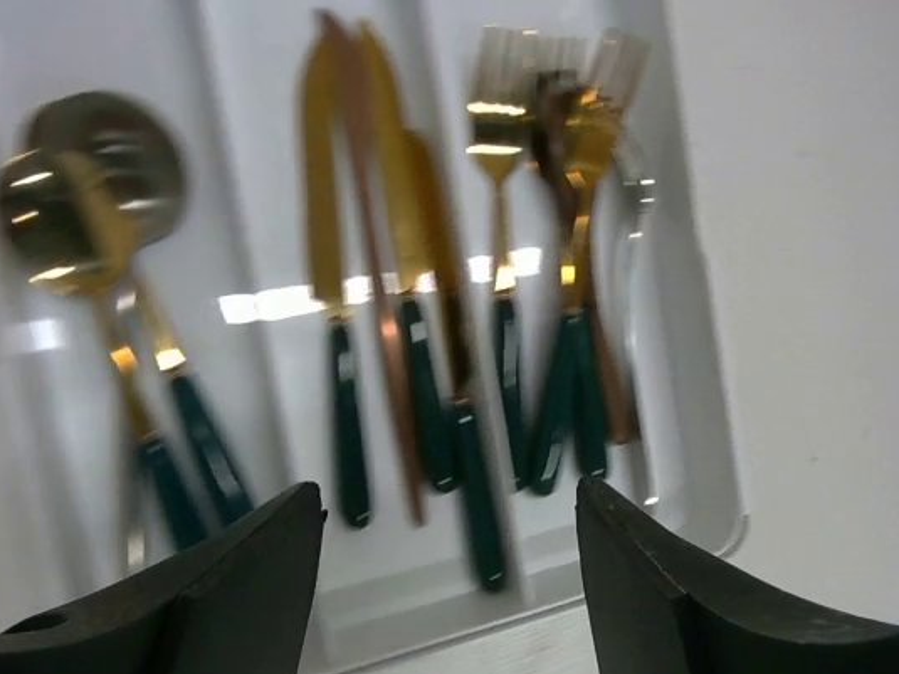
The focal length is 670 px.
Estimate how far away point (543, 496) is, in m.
0.299
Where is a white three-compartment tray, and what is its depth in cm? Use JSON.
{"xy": [212, 63], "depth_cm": 24.8}
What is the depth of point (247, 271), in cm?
25.7
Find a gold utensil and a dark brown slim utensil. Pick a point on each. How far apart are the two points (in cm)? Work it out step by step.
Gold utensil: pixel (478, 491), depth ≈ 28.1 cm
Dark brown slim utensil: pixel (352, 68), depth ≈ 26.2 cm
Offset across the image ≈ 17.7 cm
Depth offset = 28.1 − 26.2 = 1.9 cm
Straight-line distance = √(offset across the image² + depth offset²) = √(17.7² + 1.9²) = 17.8 cm
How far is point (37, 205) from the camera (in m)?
0.211
